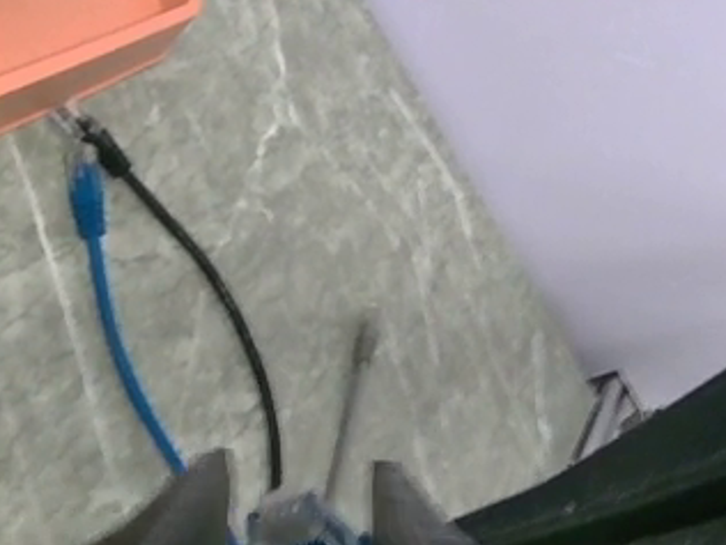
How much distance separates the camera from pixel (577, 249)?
77.9 centimeters
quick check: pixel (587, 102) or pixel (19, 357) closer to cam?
pixel (19, 357)
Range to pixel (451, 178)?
71.6 centimeters
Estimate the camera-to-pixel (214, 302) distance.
45.5 centimeters
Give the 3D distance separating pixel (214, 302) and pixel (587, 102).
40.2 centimeters
